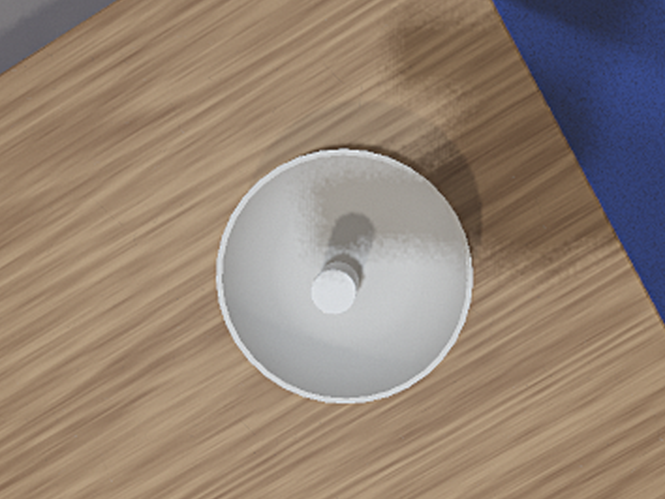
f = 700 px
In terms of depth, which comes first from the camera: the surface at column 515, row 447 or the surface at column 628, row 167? surface at column 515, row 447
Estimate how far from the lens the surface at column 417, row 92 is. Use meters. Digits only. 0.412
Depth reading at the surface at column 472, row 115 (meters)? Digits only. 0.411
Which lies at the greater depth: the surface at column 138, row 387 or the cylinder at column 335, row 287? surface at column 138, row 387
